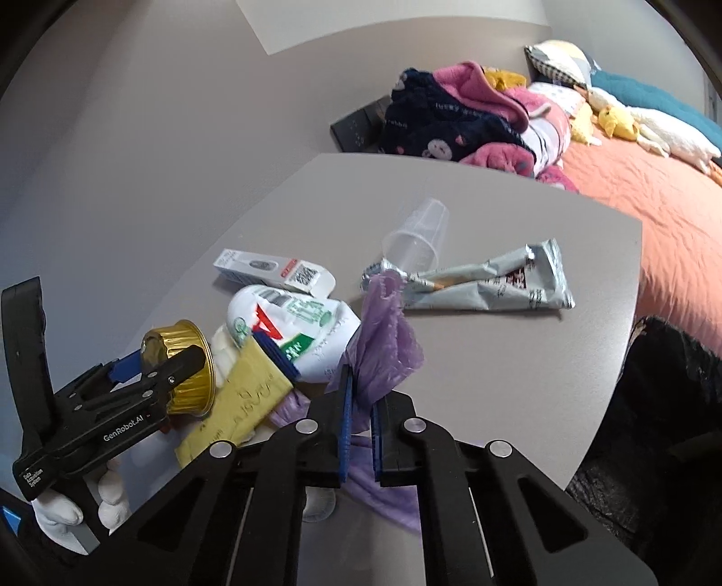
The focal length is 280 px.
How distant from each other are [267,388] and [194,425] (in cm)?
12.6

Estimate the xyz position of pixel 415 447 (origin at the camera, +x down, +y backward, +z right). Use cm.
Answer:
(4.1, -7.1, 1.5)

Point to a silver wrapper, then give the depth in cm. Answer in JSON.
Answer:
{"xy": [492, 284], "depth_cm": 16.4}

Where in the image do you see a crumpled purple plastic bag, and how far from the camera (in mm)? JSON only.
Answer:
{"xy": [384, 347], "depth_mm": 102}

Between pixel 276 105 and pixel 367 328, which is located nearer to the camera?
pixel 367 328

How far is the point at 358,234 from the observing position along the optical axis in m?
0.263

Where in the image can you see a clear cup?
(420, 235)

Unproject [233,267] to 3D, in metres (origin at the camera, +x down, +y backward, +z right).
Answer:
(-0.038, -0.267, -0.135)

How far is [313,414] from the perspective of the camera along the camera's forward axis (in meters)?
0.086

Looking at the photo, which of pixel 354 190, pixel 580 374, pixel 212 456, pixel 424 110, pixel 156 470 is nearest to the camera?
pixel 212 456

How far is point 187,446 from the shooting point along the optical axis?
0.517 feet

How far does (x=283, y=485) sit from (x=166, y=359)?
0.475 ft

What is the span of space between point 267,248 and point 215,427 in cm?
21.8

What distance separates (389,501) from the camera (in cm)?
11.7

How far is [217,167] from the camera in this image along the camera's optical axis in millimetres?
341

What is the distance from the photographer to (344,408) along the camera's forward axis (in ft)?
0.288

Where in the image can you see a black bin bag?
[668, 406]

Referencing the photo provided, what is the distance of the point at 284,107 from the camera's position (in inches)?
14.15

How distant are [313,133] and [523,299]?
441 mm

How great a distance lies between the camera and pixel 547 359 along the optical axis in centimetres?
13.6

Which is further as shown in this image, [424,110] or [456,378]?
[424,110]
